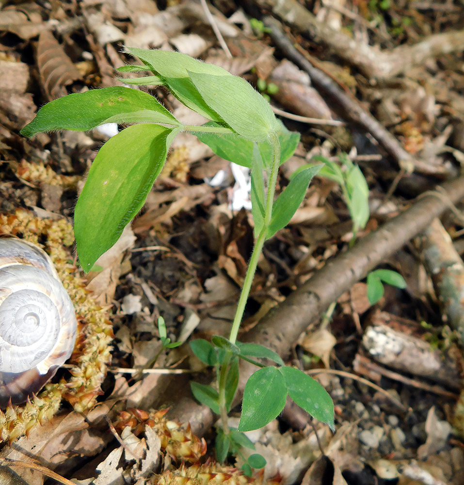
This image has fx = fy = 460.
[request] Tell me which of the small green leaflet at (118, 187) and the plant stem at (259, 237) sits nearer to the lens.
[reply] The small green leaflet
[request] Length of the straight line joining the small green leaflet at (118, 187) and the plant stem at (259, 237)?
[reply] Roughly 4.2 centimetres
